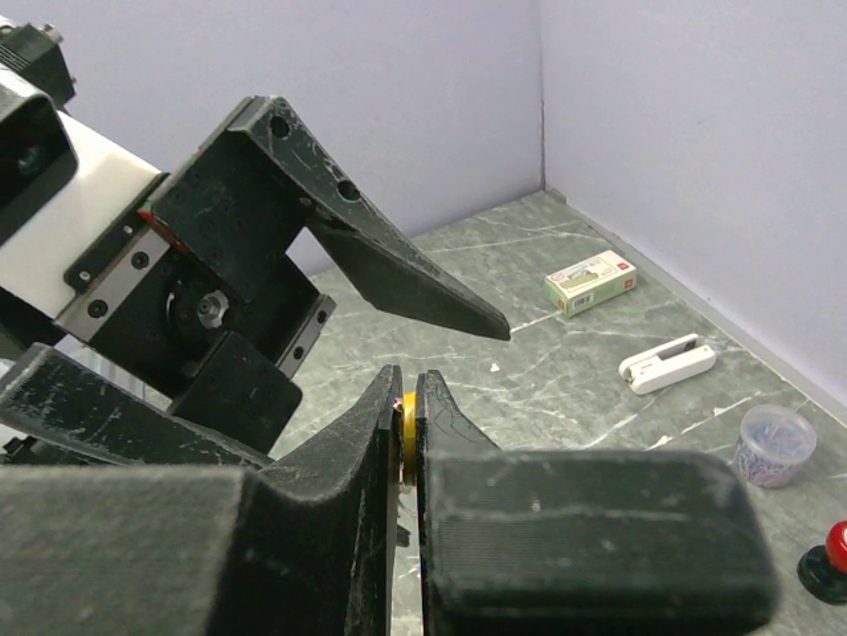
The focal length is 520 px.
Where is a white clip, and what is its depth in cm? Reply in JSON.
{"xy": [671, 363], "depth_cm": 58.2}
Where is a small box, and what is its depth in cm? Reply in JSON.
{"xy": [592, 281], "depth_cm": 68.6}
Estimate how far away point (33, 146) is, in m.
0.135
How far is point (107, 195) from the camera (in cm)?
16.7
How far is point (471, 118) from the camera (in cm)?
82.9
